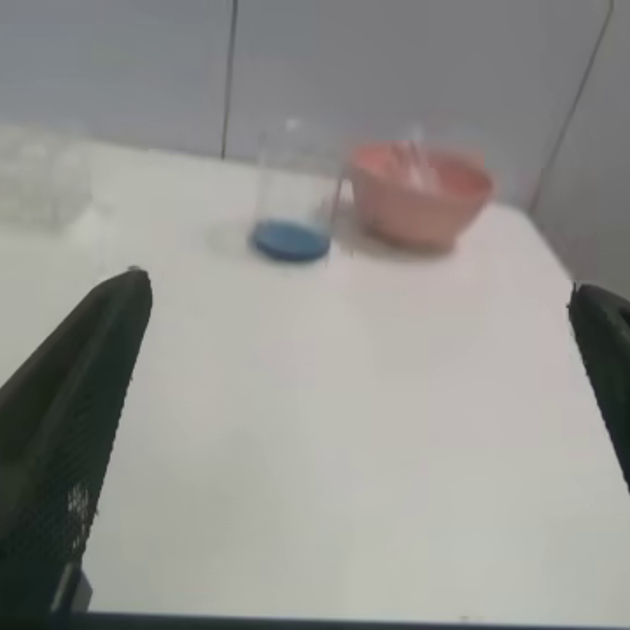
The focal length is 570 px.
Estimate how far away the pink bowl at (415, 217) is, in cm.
53.5
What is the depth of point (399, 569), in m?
0.272
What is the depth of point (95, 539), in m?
0.260
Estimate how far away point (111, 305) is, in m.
0.106
